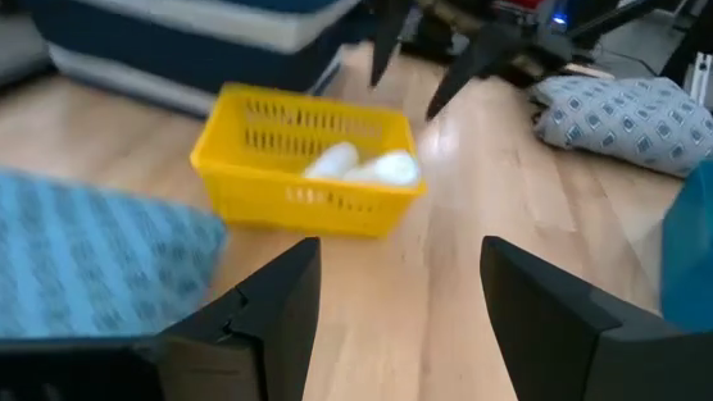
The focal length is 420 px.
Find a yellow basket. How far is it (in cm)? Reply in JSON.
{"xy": [272, 127], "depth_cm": 35.6}
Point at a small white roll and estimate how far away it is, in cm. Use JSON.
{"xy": [391, 171], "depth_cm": 28.6}
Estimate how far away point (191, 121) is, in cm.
39.7
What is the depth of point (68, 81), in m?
0.409
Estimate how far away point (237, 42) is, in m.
0.325
